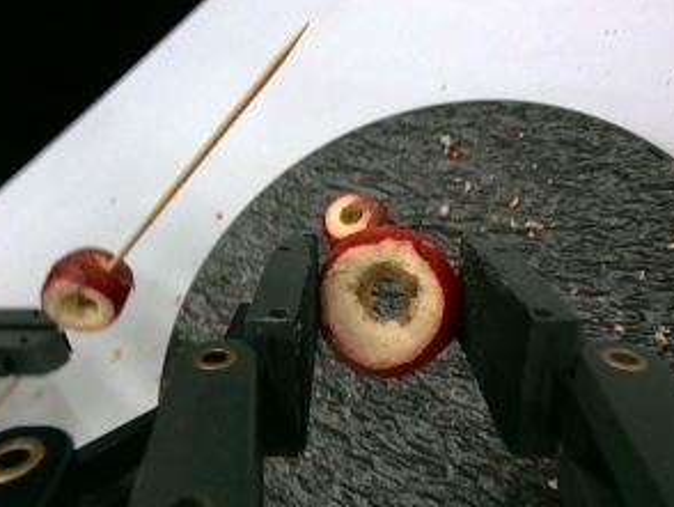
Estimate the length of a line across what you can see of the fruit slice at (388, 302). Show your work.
Actual span ~ 2.8 cm
Edge pixels: (388, 225), (388, 375)
Span in the image = 375 - 225 = 150 px
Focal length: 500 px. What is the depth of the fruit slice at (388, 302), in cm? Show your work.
Distance = focal length * actual span / span in the image = 500 * 2.8 / 150 = 9.3 cm
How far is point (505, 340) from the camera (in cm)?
7.6
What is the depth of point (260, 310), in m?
0.07
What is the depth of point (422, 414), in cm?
16.7
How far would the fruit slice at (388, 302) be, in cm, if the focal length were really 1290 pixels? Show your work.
Distance = focal length * actual span / span in the image = 1290 * 2.8 / 150 = 24.1 cm
